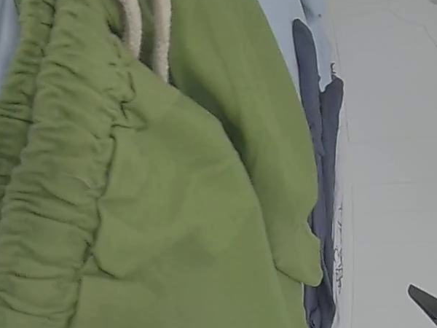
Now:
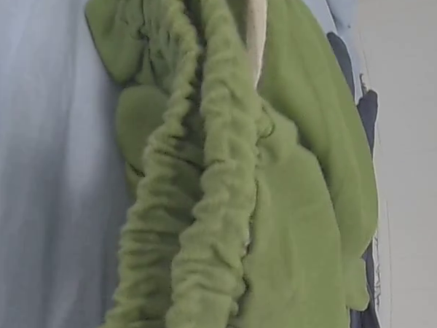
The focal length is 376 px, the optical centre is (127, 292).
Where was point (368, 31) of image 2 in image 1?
[345, 23]
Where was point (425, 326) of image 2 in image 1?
[387, 309]
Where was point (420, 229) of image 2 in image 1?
[384, 215]
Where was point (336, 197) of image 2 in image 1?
[254, 159]
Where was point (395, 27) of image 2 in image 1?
[370, 18]
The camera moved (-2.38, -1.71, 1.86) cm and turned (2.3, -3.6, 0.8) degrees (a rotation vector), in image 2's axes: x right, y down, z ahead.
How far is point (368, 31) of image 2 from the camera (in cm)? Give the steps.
Same point in image 1: (345, 23)
Lens distortion: too large to triangulate
Depth by eye ≈ 93.7 cm
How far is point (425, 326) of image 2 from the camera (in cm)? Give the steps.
Same point in image 1: (387, 309)
Lens distortion: too large to triangulate
Depth by eye ≈ 76.9 cm
